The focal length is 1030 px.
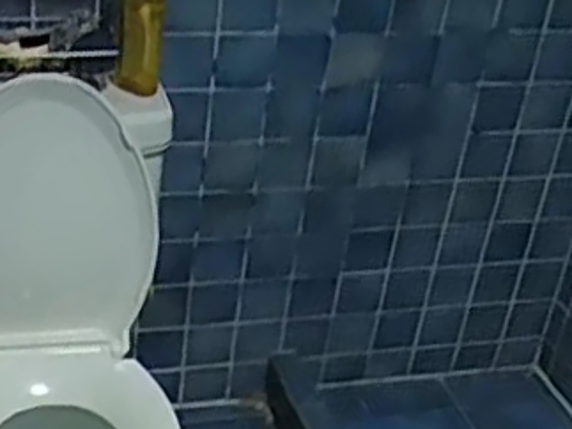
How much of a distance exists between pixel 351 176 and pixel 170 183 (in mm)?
344

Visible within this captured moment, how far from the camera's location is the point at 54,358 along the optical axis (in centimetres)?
153.5

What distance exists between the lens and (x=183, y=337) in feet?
6.438

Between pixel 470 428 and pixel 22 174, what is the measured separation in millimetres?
1139

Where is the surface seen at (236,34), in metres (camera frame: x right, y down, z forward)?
(-0.081, -0.295, 1.678)

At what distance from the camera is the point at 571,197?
2.020 meters

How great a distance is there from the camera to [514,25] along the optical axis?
1815mm

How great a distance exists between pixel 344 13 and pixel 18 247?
2.183 ft

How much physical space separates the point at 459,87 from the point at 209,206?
1.618ft

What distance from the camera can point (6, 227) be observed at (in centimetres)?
146.0

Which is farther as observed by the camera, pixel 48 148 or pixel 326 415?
pixel 326 415

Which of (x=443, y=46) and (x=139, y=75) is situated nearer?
(x=139, y=75)

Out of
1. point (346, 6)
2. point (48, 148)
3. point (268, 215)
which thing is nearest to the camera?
point (48, 148)

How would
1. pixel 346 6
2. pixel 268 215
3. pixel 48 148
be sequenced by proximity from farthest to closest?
pixel 268 215 > pixel 346 6 > pixel 48 148

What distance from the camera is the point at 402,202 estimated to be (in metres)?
1.972

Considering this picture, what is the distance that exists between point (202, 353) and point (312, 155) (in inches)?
18.01

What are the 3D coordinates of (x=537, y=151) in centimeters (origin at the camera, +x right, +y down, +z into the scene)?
(46.7, -11.8, 197.3)

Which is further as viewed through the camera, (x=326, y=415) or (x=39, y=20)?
(x=326, y=415)

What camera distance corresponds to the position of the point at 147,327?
191.6 centimetres

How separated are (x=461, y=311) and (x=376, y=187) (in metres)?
0.381

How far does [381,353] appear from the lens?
7.030 ft

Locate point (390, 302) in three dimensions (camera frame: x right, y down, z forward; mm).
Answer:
(208, 176, 2103)

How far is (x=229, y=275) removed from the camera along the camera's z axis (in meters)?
1.947
